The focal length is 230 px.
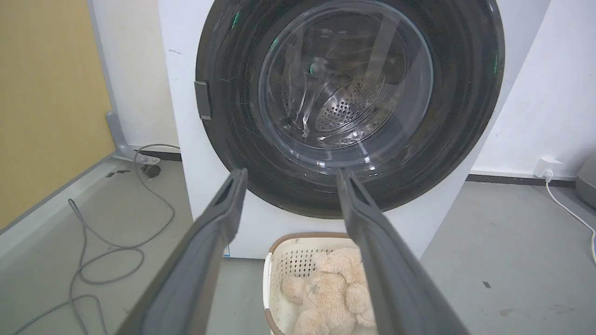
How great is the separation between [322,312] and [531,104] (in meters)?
1.233

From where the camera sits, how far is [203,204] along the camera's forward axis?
1.786 ft

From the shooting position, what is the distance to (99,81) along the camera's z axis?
889 millimetres

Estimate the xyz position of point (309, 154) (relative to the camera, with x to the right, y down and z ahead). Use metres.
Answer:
(0.029, -0.017, 0.515)

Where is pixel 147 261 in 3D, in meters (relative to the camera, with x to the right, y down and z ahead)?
(-0.444, 0.297, 0.665)

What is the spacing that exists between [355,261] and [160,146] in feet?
3.349

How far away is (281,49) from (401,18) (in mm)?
204

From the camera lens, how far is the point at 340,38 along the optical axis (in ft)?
1.324

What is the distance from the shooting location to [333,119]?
49.5 centimetres

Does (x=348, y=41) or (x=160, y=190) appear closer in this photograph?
(x=348, y=41)

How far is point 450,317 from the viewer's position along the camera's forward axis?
0.048 metres

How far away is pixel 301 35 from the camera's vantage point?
0.392 meters

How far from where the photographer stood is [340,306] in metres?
0.475

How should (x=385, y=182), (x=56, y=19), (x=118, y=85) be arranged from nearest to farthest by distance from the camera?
(x=385, y=182), (x=56, y=19), (x=118, y=85)

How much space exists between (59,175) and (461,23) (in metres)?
1.214

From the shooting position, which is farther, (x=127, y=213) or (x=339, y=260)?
(x=127, y=213)

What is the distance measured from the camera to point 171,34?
0.364 m

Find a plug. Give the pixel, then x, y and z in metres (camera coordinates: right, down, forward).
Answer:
(547, 168), at (1.245, 0.029, 1.063)
